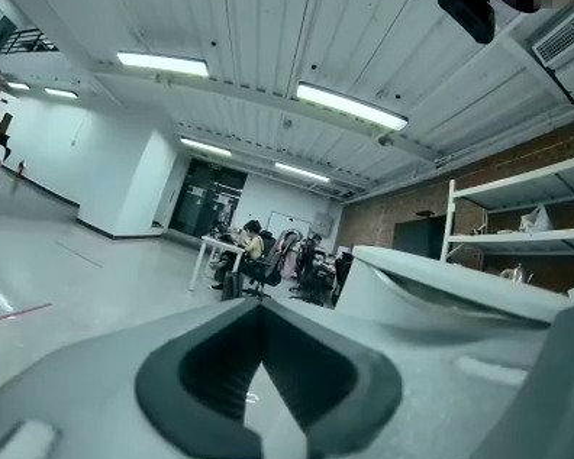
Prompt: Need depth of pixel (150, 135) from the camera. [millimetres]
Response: about 3414 mm

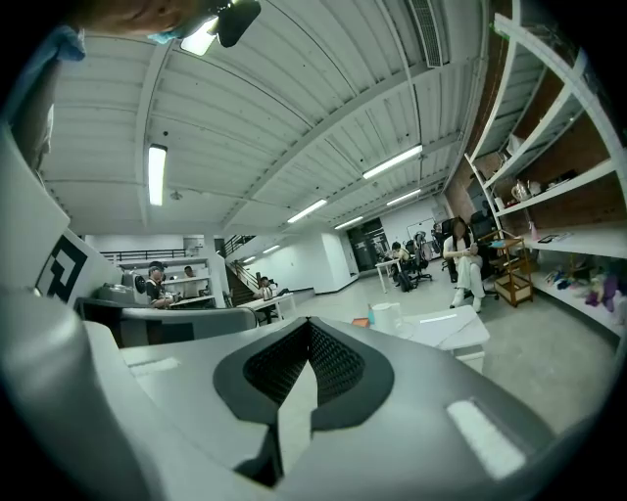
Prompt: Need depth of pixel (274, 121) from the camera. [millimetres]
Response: about 1492 mm

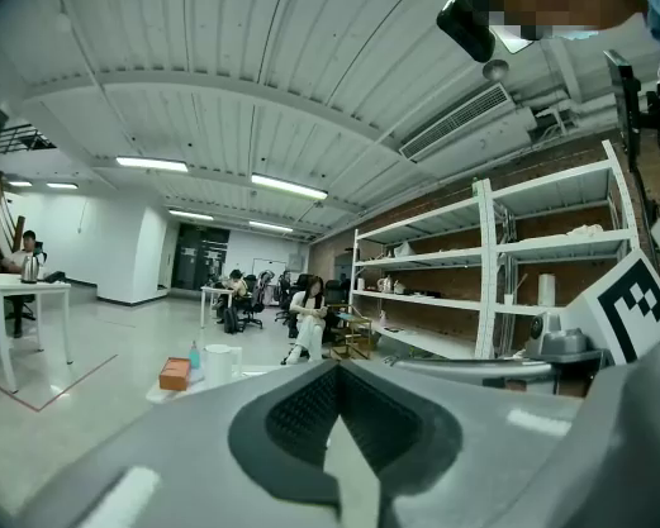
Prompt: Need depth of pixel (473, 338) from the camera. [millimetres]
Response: about 1668 mm

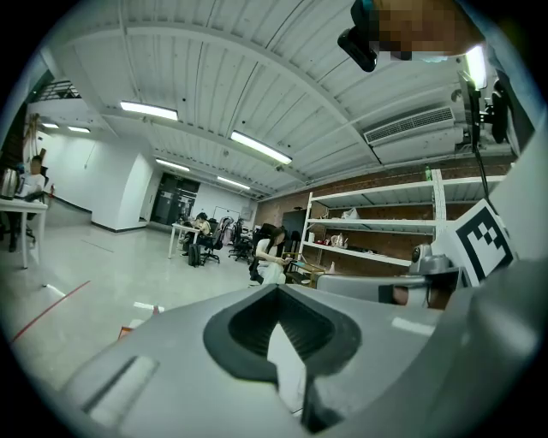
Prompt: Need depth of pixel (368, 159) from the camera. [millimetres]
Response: about 2143 mm

